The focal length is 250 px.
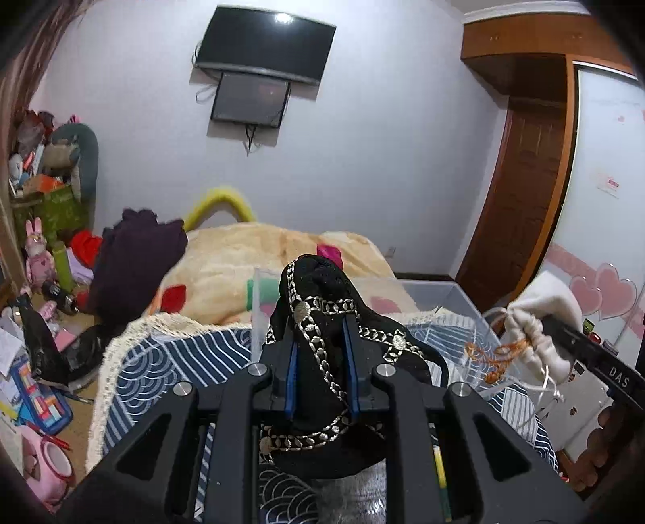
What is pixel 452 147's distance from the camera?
1673mm

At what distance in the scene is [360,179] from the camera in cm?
158.9

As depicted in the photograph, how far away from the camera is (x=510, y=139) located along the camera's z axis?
1.593 metres

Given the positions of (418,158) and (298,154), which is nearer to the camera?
(298,154)

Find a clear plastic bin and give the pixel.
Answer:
[444, 294]

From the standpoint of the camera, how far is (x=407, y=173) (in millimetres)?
1669

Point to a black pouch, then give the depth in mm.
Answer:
(323, 306), 118 mm

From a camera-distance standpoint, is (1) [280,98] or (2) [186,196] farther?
(2) [186,196]

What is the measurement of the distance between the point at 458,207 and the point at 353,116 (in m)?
1.279

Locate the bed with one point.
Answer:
(242, 258)

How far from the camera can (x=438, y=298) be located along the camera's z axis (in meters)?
0.303

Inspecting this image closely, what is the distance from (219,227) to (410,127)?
4.854ft

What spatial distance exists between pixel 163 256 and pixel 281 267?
1.117ft

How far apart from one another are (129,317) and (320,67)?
1483 mm

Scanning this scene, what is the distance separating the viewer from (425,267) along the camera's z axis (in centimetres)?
220.0

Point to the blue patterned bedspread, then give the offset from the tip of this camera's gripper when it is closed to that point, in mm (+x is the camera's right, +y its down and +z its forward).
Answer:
(177, 363), offset (-141, 65, 67)

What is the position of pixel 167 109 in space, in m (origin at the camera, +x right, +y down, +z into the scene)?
(-0.886, -0.860, 1.004)

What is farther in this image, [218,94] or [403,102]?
[403,102]

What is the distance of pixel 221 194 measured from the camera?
1346 millimetres

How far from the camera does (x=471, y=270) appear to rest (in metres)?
2.064

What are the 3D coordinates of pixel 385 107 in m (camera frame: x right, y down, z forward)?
(0.419, -1.024, 1.386)
